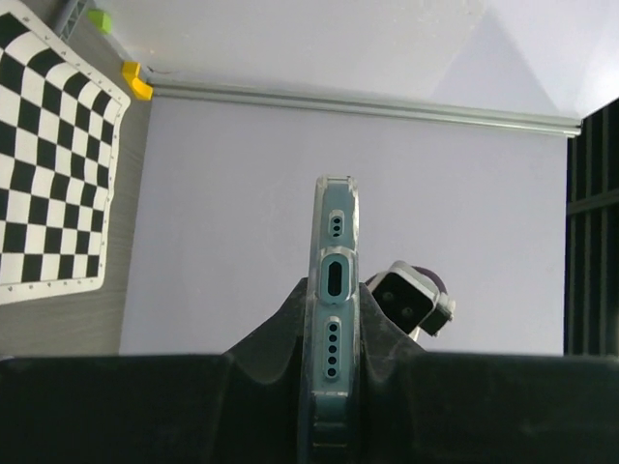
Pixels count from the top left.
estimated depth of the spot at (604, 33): 0.60 meters
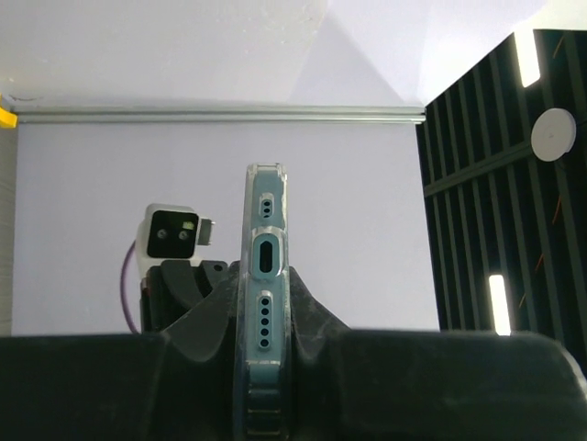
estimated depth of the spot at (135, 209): 0.84 meters
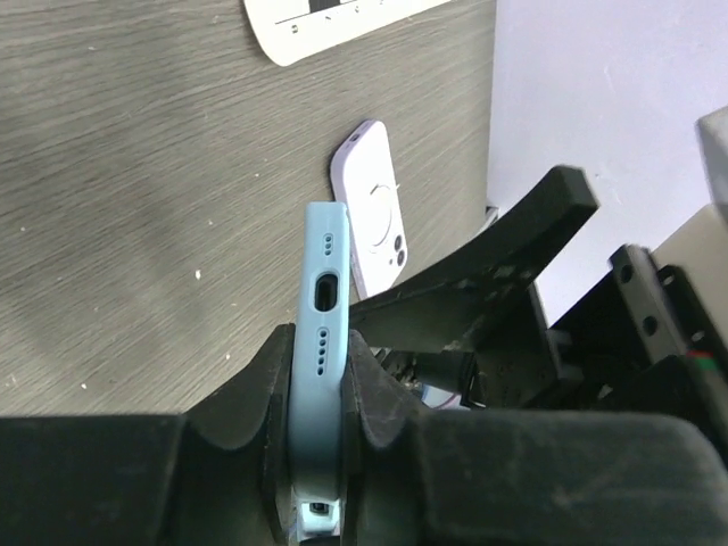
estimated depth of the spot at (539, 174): 0.71 meters
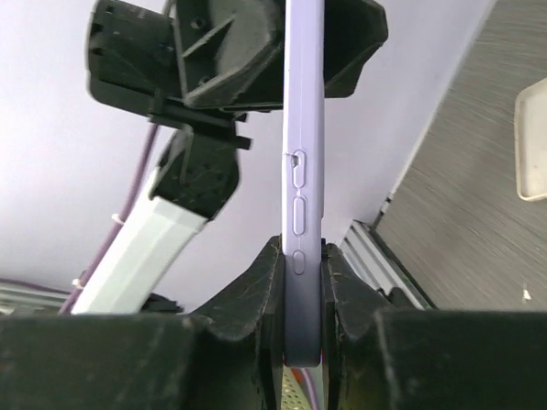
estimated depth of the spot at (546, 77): 0.45 meters
